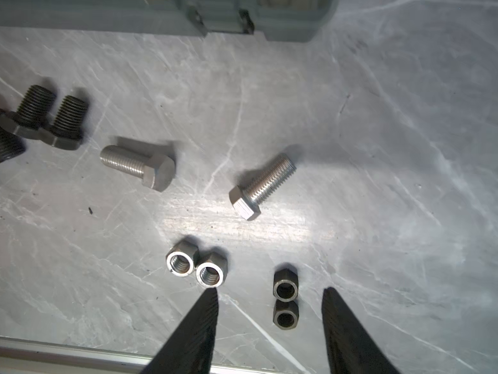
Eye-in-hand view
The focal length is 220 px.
Seen from the wrist camera, is moving the silver bolt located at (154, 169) toward the black nut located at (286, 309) a move to the right or to the left?
=> Right
is a 1 centimeter opening between the fingers wide enough for the black nut?
=> Nope
Direction check: does moving the dark grey plastic organiser case located at (288, 14) to the silver bolt mean going left or right in the image?
=> Left
Which way, closer to the camera or farther from it, must the black nut be carried to arrive at the dark grey plastic organiser case located at (288, 14)?
=> Closer
